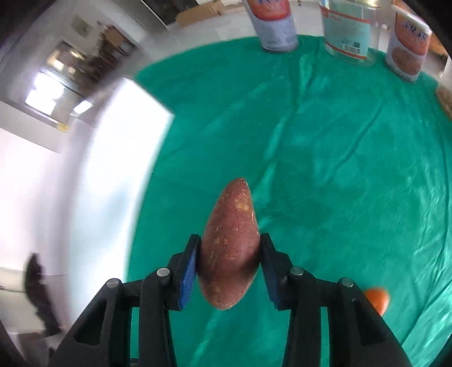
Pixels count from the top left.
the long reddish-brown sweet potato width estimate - 35 millimeters.
